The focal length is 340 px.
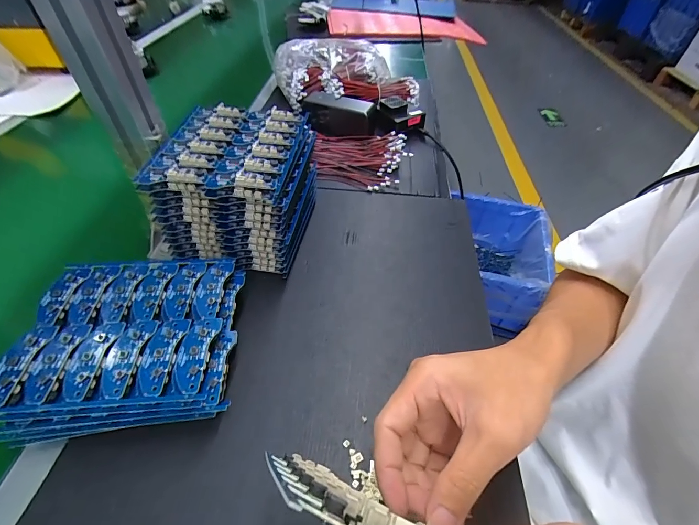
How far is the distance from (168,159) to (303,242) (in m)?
0.174

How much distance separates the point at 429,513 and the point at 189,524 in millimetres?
183

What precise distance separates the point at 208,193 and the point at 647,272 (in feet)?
1.217

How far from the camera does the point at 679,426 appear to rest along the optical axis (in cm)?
23.9

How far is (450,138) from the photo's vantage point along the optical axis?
66.69 inches

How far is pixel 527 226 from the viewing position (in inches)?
49.30

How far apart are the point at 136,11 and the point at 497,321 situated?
161.5 centimetres

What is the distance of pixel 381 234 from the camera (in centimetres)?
45.5

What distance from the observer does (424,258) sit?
1.387 feet

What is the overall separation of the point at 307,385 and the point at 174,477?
0.393 feet

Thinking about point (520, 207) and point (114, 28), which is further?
point (520, 207)

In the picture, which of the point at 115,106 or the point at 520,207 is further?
the point at 520,207

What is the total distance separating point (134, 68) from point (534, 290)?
40.74 inches

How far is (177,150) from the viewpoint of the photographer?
0.350 m

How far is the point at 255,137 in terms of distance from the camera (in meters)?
0.366

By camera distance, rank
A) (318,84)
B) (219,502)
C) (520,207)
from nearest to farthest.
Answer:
1. (219,502)
2. (318,84)
3. (520,207)

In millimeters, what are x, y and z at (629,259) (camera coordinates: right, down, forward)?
(229, -2, 269)

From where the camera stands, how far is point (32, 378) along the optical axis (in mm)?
252

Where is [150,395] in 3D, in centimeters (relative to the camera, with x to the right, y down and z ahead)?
(-14.4, 9.6, 24.6)

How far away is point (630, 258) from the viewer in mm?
268

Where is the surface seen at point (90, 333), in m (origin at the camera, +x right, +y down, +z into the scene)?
(-0.210, 0.058, 0.278)

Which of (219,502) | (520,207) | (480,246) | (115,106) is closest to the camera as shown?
(219,502)

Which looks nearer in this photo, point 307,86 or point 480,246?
point 307,86
